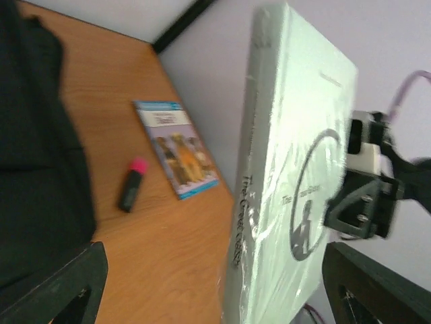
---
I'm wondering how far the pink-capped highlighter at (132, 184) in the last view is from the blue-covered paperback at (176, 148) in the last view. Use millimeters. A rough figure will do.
176
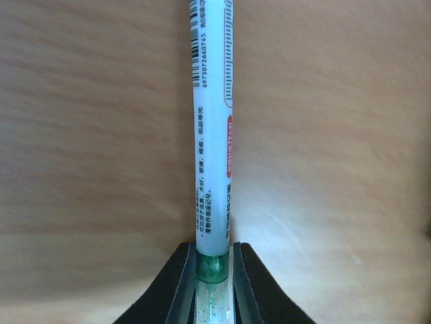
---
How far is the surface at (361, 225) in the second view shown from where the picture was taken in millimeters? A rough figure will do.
113
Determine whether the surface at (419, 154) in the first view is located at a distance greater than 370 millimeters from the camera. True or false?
true
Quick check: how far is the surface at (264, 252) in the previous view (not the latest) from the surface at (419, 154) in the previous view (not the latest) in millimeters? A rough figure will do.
575
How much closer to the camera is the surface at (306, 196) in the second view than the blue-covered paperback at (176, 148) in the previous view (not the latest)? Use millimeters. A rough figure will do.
478
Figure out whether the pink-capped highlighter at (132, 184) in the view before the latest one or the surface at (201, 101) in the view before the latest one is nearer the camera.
pink-capped highlighter at (132, 184) in the view before the latest one
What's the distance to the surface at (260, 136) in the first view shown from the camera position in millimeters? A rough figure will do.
129
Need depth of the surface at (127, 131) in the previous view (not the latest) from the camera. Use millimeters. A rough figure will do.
494
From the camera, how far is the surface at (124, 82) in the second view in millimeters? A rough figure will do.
77
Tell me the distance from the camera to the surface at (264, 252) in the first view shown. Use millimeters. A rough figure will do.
148
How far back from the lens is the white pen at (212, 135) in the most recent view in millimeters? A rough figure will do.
73
